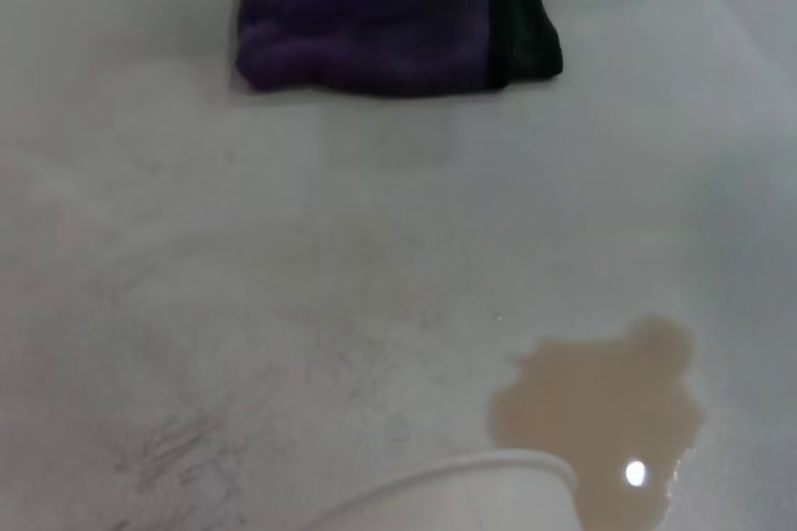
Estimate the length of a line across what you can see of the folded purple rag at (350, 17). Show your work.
Actual size: about 12.9 cm
Opposite edges: (235, 19), (545, 15)
Size in pixels = sqrt((545 - 235)^2 + (19 - 15)^2) = 310 px
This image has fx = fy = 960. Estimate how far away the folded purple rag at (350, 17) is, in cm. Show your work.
Distance = focal length * actual size / size in pixels = 960 * 12.9 / 310 = 39.9 cm
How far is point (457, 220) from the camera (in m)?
0.347
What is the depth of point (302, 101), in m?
0.401
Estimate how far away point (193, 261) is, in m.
0.346
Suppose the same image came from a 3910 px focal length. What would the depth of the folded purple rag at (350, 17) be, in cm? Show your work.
Distance = focal length * actual size / size in pixels = 3910 * 12.9 / 310 = 162.7 cm
